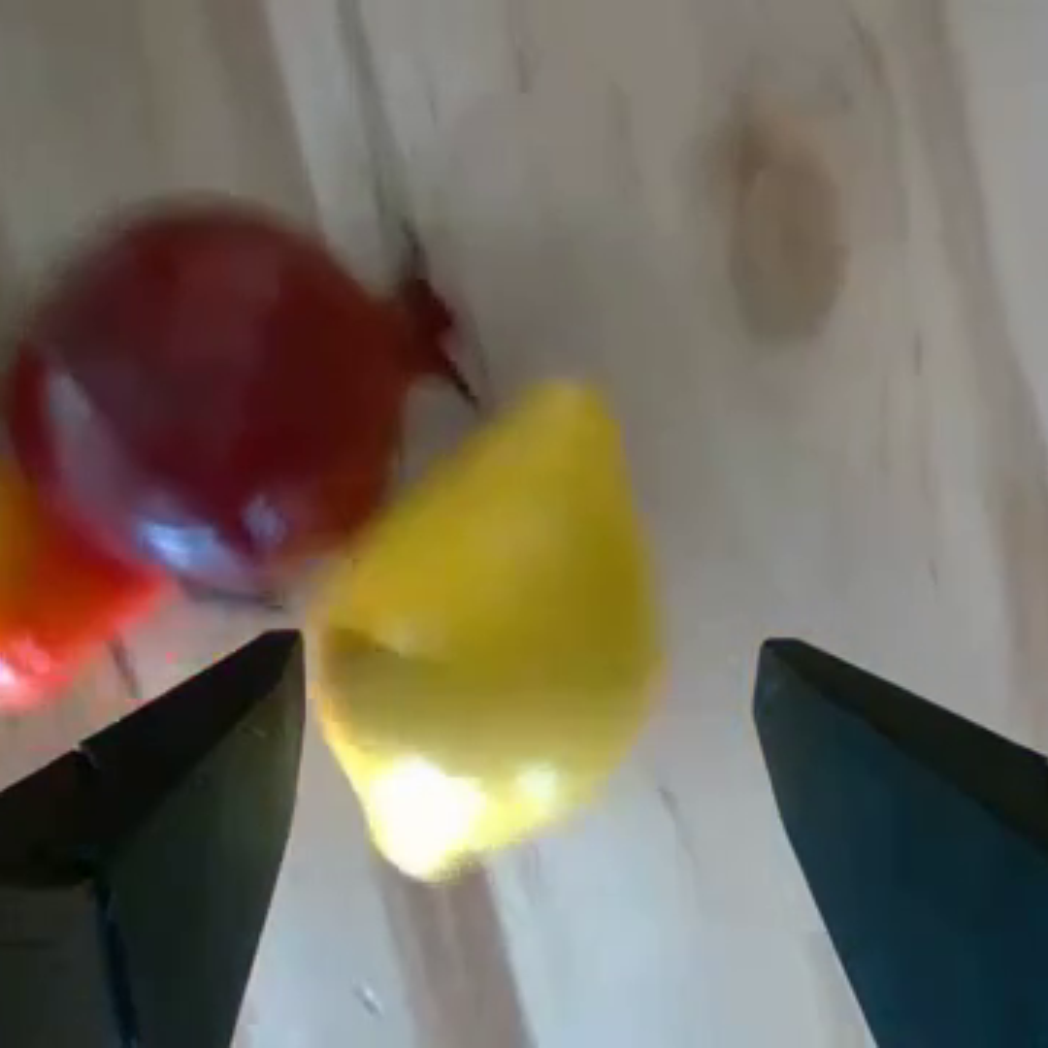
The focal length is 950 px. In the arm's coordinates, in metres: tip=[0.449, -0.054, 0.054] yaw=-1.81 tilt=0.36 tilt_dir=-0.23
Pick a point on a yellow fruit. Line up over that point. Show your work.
Yellow fruit: pixel (481, 656)
Spot straight below the gripper: (538, 695)
Offset right in the picture: about -0.007 m
Offset up in the picture: about 0.004 m
Picture right, in the arm's axes = (cos(yaw), sin(yaw)) = (cos(-1.81), sin(-1.81)) = (-0.237, -0.972)
Picture up, in the arm's axes = (-sin(yaw), cos(yaw)) = (0.972, -0.237)
Move = offset right * picture right + offset up * picture up = -0.007 * (-0.237, -0.972) + 0.004 * (0.972, -0.237) = (0.006, 0.006) m
New position = tip + move = (0.449, -0.054) + (0.006, 0.006) = (0.455, -0.048) m
Length of the move = sqrt(0.006^2 + 0.006^2) = 0.008 m
Lined up already (within 0.02 m)? 0.008 < 0.02, so yes
